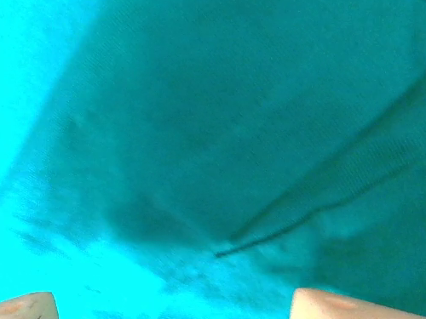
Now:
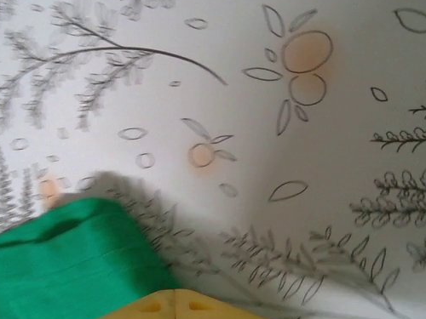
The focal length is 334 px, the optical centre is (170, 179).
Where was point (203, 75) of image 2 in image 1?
out of view
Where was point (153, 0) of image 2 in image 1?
out of view
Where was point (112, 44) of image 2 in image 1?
out of view
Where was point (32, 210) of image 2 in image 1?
out of view
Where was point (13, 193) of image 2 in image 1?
out of view
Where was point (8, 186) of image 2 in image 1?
out of view
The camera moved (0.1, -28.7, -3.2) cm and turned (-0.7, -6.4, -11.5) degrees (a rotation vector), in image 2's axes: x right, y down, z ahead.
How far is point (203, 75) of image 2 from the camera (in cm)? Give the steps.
In image 1: out of view, so can't triangulate
Estimated depth: about 10.6 cm
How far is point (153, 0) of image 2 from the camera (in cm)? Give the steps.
In image 1: out of view, so can't triangulate
Estimated depth: about 11.2 cm
